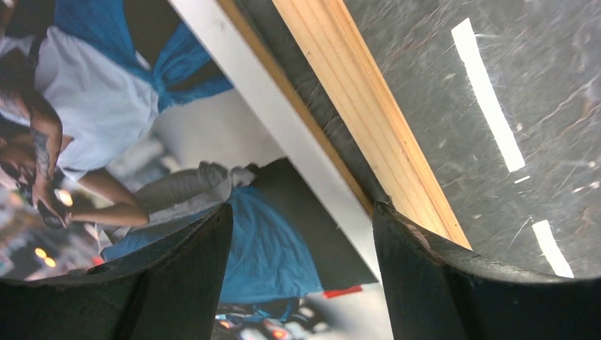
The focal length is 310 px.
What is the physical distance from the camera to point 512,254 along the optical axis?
152 millimetres

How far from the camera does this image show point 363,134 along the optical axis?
134 millimetres

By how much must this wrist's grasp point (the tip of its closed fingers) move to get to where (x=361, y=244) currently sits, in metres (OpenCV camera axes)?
(0.031, 0.020, 0.012)

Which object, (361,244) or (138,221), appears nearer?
(361,244)

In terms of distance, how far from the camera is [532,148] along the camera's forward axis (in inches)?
5.05

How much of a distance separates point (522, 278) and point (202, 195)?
0.474 ft

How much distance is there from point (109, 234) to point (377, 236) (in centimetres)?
16.6

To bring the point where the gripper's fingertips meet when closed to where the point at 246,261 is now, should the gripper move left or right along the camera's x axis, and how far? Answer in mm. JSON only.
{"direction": "left", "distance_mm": 33}

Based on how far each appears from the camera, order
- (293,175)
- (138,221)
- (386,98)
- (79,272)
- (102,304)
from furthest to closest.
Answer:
(79,272) > (138,221) > (293,175) > (386,98) > (102,304)

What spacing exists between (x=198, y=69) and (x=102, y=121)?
64mm

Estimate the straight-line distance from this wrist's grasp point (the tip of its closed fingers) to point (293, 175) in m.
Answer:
0.02

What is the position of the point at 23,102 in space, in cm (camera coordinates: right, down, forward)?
(-14.7, -3.6, 15.8)

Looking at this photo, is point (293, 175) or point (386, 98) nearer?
point (386, 98)

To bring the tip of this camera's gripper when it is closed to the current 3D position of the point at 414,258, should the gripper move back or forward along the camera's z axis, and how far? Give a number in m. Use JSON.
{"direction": "back", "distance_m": 0.057}

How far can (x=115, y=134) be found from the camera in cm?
15.8

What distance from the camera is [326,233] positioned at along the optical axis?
0.16 m

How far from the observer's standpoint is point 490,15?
0.11 m

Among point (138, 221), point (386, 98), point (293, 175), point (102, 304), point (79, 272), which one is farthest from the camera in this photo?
point (79, 272)

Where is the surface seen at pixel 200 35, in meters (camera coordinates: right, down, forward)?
(-0.044, -0.057, 0.128)

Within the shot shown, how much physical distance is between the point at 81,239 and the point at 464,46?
0.24 m

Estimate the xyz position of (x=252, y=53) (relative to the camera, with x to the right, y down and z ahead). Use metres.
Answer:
(-0.022, -0.049, 0.127)

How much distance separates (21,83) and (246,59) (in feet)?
0.40

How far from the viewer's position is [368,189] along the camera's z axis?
0.489 ft

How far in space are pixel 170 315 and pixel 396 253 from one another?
0.07m

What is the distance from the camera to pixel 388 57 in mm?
122

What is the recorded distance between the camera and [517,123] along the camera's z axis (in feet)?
0.41
